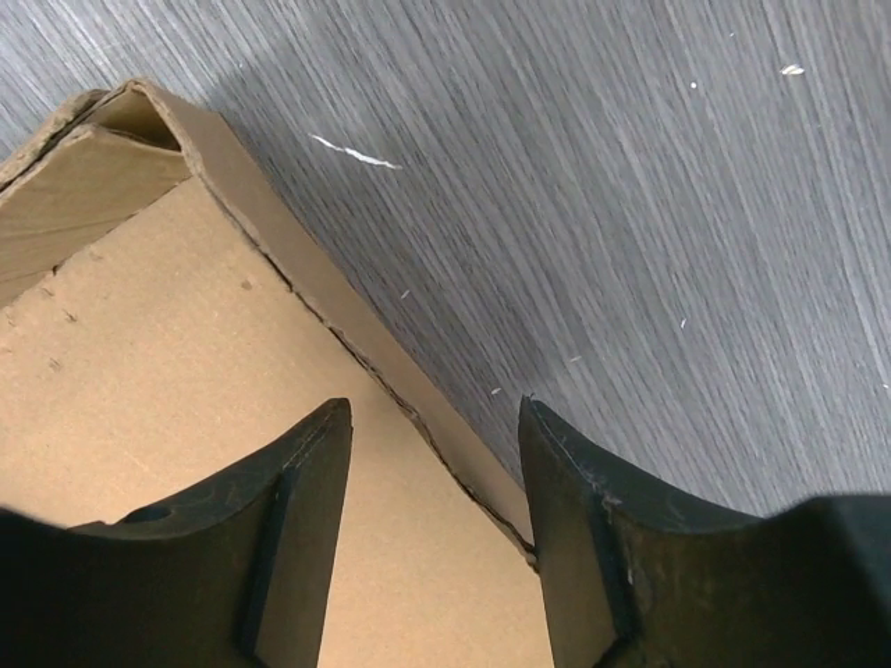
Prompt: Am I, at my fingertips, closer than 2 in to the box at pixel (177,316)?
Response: No

